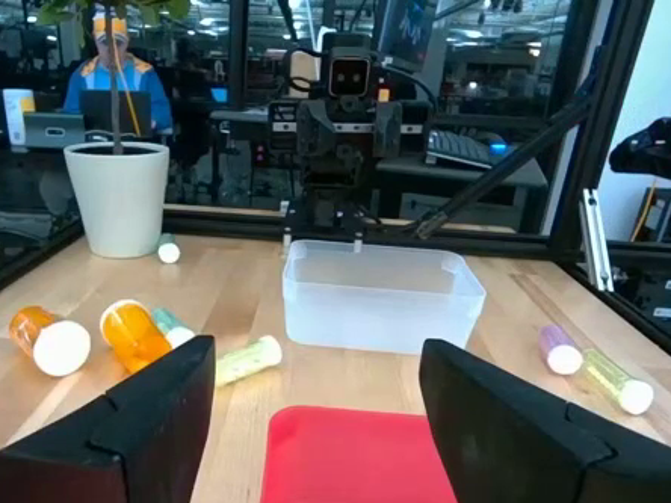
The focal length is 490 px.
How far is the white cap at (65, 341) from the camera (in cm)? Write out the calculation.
Real size ~ 4.4 cm
Edges: (50, 373), (75, 323)
Apparent size = sqrt((75 - 50)**2 + (373 - 323)**2) = 56 px
Distance from the camera = focal length * real size / apparent size = 490 * 4.4 / 56 = 38.5 cm
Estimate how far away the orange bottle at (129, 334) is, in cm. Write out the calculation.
Real size ~ 3.9 cm
Edges: (112, 346), (152, 320)
Apparent size = sqrt((152 - 112)**2 + (346 - 320)**2) = 48 px
Distance from the camera = focal length * real size / apparent size = 490 * 3.9 / 48 = 39.8 cm
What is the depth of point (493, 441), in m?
0.076
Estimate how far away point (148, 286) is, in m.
0.582
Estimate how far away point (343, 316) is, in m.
0.456
